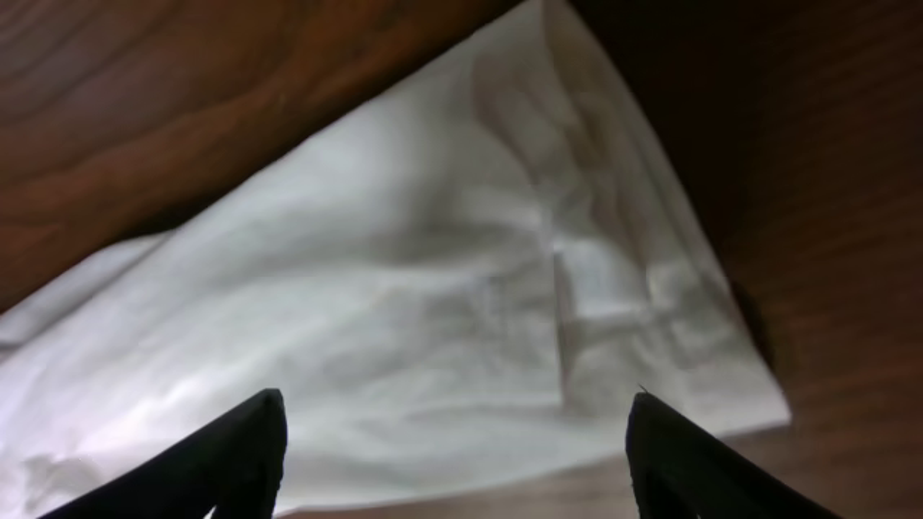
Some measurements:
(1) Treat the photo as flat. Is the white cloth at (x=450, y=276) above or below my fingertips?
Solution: above
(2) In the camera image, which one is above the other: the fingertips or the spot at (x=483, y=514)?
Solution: the fingertips
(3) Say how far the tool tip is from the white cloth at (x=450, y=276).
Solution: approximately 6cm
